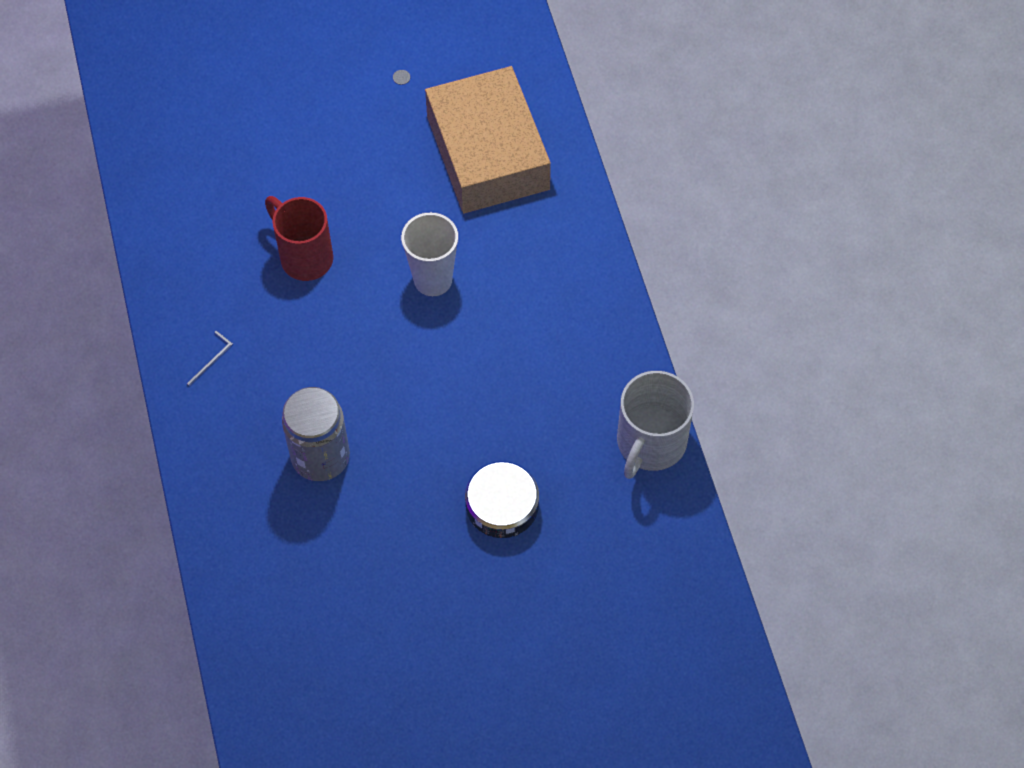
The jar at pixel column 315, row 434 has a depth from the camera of 7.0 feet.
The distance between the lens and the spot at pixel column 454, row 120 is 7.8 feet.
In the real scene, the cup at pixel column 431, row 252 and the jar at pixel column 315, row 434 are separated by 1.1 feet, point to point.
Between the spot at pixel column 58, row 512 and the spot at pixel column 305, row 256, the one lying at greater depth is the spot at pixel column 58, row 512.
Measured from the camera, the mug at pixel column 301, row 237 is 7.8 feet away.
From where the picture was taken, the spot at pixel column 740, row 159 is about 10.6 feet away.
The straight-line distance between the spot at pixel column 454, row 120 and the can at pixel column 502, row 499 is 1.7 feet.
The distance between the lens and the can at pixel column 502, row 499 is 7.2 feet.
